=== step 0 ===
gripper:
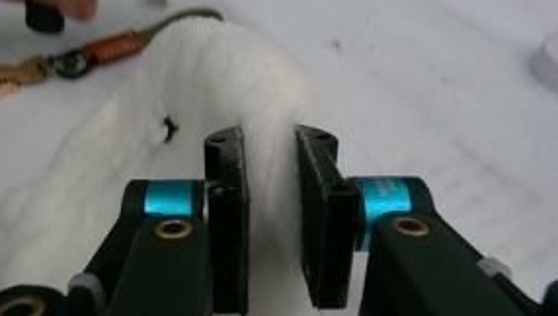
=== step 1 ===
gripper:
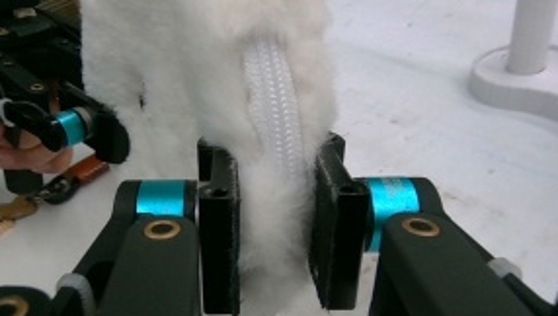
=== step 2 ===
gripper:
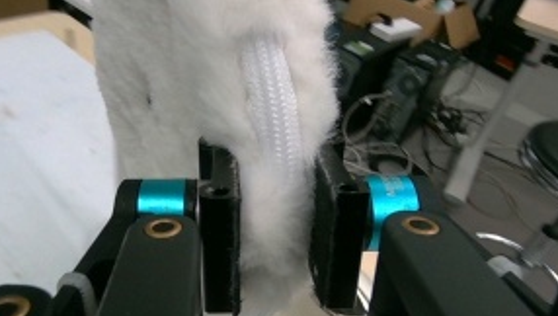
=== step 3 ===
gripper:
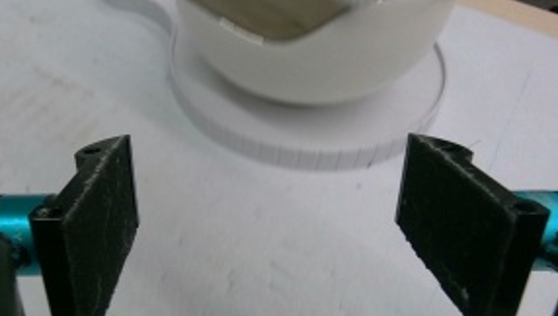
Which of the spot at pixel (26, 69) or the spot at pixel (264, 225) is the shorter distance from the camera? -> the spot at pixel (264, 225)
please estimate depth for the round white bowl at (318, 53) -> approximately 176 mm
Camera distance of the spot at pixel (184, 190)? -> approximately 207 mm
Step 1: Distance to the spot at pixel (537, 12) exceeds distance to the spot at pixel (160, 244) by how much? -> approximately 186 mm
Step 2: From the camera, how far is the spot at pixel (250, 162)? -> approximately 106 mm
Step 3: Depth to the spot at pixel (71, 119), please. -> approximately 229 mm
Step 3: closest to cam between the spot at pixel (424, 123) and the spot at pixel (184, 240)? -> the spot at pixel (184, 240)
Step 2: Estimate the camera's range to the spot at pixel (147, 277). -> approximately 60 mm
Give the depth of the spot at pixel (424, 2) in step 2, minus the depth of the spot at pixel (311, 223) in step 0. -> 1980 mm
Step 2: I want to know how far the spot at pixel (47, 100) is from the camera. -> approximately 452 mm
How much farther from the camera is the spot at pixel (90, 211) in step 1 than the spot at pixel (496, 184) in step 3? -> 185 mm
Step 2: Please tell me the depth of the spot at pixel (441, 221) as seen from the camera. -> approximately 80 mm
